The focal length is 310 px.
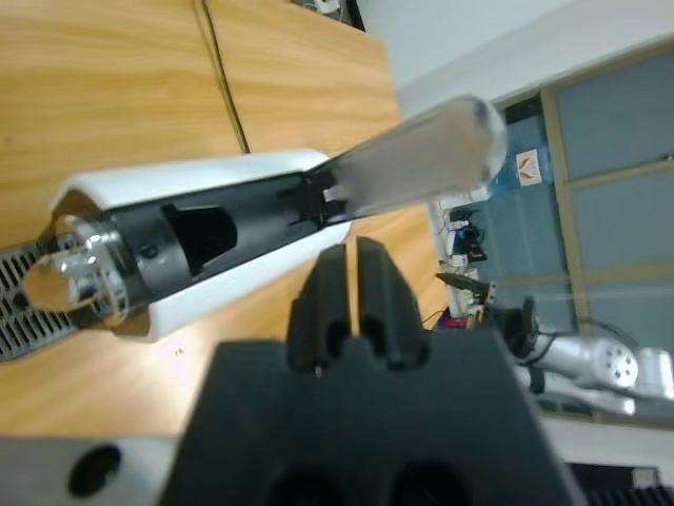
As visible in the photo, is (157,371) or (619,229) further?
(619,229)

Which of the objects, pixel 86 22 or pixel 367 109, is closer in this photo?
pixel 86 22

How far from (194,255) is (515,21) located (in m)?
2.072

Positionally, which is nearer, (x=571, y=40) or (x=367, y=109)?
(x=367, y=109)

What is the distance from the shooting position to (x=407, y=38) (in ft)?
5.944

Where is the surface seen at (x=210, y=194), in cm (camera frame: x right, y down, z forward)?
(-7.8, -4.6, 18.3)

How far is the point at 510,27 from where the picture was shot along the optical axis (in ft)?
5.116

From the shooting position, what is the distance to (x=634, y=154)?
1.906m

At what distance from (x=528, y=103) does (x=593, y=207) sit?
0.834 metres

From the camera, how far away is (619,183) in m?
2.005

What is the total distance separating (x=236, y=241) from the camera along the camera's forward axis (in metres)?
0.191

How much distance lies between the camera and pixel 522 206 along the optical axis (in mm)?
2380

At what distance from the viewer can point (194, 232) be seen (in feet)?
0.572

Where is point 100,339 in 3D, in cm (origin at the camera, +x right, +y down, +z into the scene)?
(-24.5, 6.7, 31.2)

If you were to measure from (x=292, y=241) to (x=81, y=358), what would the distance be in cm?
25.0

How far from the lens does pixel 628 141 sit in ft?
6.232

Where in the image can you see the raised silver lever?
(421, 159)

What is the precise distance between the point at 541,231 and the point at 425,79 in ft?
4.649
